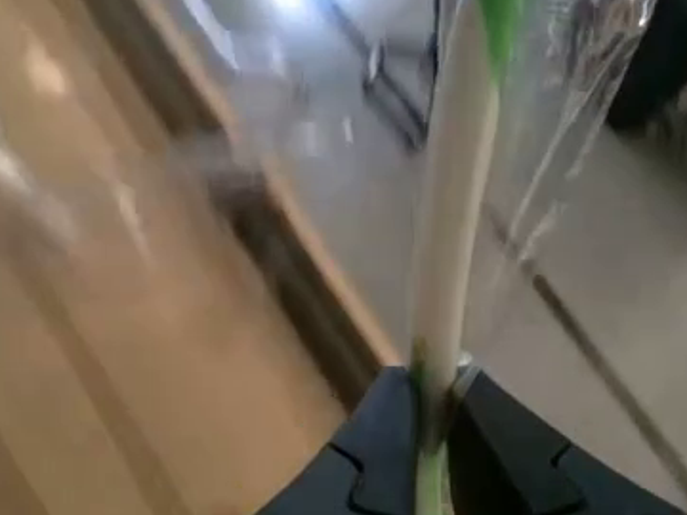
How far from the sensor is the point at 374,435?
75mm

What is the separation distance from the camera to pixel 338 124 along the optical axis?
167.2 centimetres

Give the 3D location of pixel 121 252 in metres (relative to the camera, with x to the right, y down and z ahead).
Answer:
(-0.095, -0.002, 0.271)

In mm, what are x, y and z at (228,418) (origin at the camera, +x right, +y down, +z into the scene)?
(-47, 66, 253)

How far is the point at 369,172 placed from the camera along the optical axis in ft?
5.332

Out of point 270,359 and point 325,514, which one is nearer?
point 325,514

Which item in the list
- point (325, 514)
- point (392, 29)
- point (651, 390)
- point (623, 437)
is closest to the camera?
point (325, 514)

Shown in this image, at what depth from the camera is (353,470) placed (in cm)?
6.6

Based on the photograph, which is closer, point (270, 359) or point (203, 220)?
point (270, 359)

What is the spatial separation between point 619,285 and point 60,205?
1.914 m

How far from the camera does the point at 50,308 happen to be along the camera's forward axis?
0.247 m

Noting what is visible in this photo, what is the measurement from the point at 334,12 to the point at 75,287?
73.27 inches

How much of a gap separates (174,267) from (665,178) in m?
2.558

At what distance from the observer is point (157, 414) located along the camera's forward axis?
24.2 cm

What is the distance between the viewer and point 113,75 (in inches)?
12.84

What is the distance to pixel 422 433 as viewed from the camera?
89 mm

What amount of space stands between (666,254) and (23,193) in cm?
224.9

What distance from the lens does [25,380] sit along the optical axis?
22.9cm

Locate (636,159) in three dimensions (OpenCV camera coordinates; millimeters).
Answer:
(1165, -390, 2398)

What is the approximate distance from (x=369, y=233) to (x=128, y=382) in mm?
1278

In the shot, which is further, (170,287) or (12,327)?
(170,287)

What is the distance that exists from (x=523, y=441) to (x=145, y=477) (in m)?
0.190

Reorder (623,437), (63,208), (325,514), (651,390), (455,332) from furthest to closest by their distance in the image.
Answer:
(651,390)
(623,437)
(63,208)
(455,332)
(325,514)
